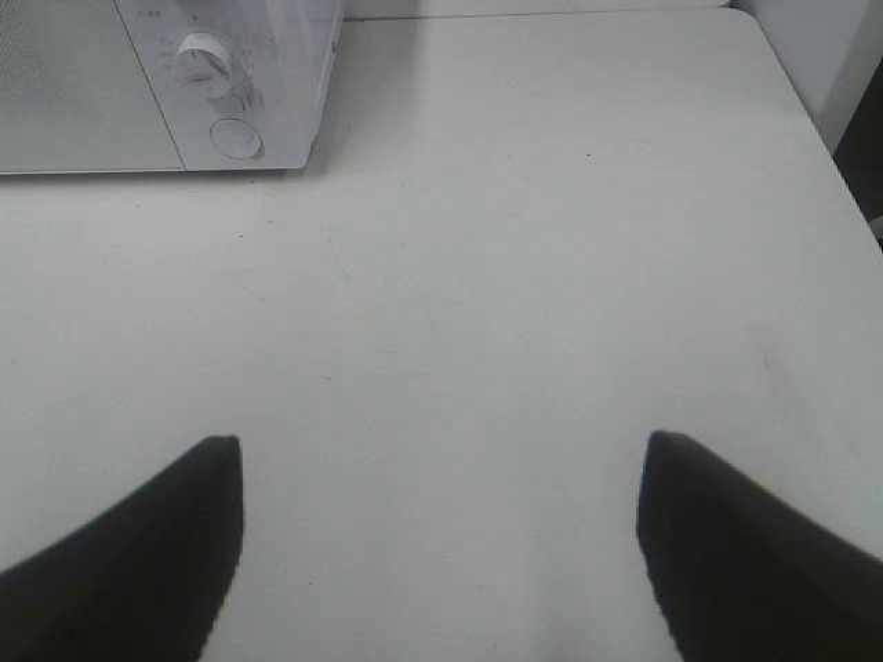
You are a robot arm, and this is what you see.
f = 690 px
* **the round button at (235, 137) sideways distance from gripper (mm; count left as positive):** 140
* **the microwave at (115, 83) forward offset from the gripper tips along the tool axis (mm):** 394
* **jaw tips to the round button at (235, 137) forward along the gripper's pointing direction (mm):** 411
